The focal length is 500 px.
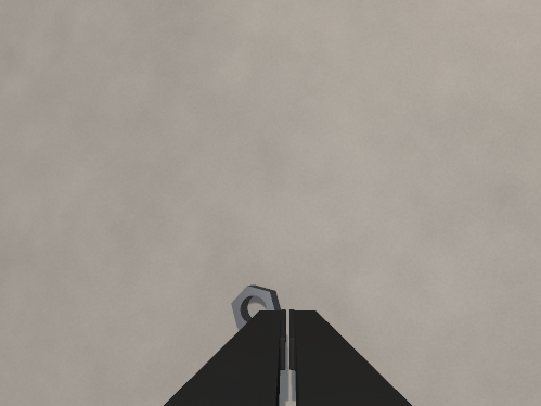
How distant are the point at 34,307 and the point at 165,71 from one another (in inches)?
4.73

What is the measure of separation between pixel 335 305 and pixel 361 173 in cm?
5.1

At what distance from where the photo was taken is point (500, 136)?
177 millimetres

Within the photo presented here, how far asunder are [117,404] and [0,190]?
11.4cm

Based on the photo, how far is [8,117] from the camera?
9.61 inches

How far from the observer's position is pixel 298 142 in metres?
0.200

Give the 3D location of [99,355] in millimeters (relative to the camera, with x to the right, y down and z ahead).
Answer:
(-72, 64, 215)

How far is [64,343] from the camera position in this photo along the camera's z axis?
0.722 feet

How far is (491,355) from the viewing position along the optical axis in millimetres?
171

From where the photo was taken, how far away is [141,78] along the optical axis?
225mm

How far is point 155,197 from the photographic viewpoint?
216 millimetres

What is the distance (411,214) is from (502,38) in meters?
0.075

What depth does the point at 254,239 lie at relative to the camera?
20.0cm

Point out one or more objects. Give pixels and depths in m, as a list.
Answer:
- nut (245, 299): 0.191 m

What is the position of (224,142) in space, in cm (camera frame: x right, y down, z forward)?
(-1.9, -2.5, 20.9)
